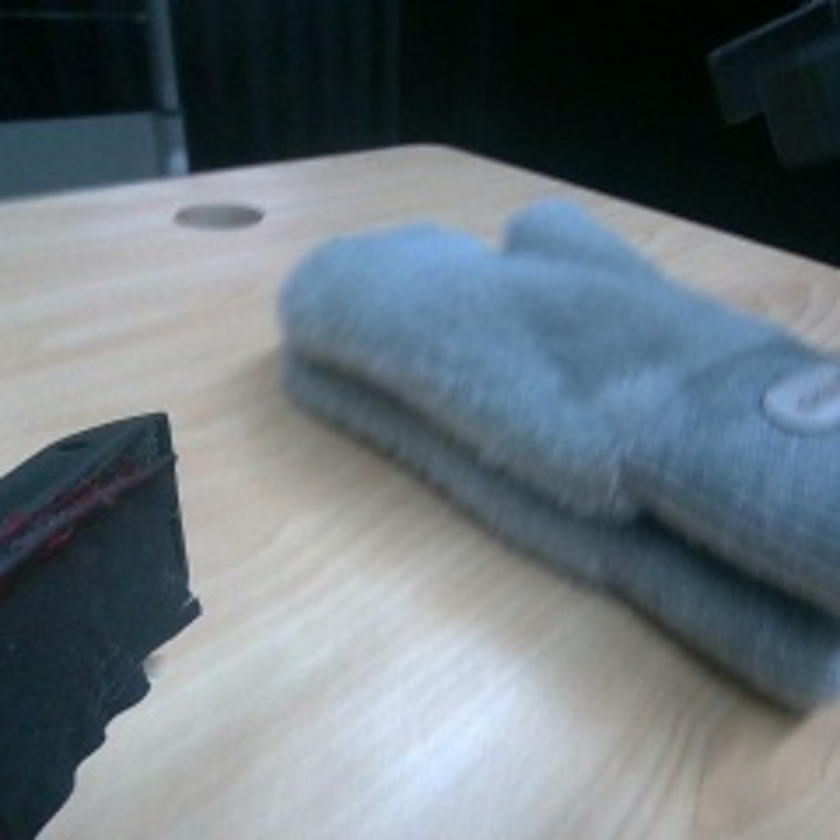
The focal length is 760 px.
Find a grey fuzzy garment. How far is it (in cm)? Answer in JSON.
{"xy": [547, 376], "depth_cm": 20.4}
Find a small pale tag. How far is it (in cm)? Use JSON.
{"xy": [824, 393], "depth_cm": 18.4}
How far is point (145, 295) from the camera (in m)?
0.344
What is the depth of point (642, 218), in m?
0.510
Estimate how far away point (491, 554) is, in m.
0.214
